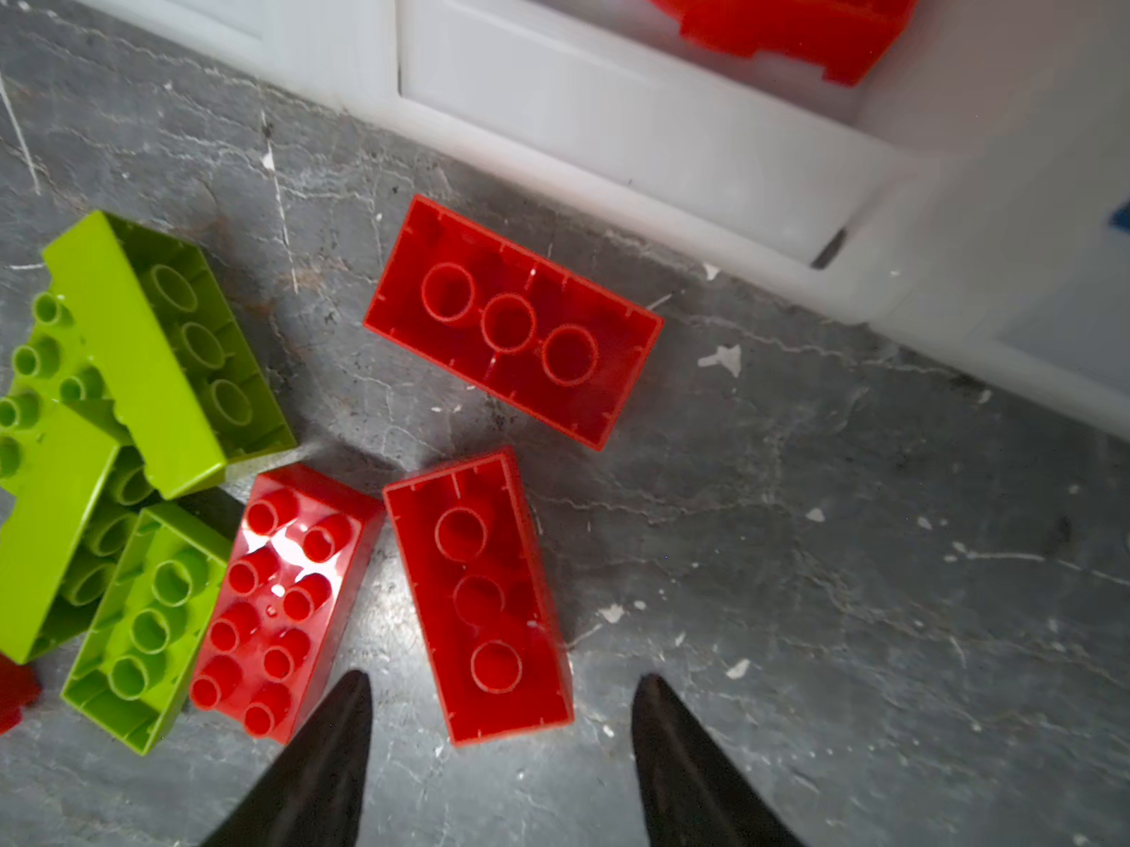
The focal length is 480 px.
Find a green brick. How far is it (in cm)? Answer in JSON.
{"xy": [69, 524], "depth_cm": 11.9}
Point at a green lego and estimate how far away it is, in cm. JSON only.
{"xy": [131, 675], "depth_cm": 14.6}
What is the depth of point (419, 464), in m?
0.140
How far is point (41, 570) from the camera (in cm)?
12.1
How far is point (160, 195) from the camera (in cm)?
14.2
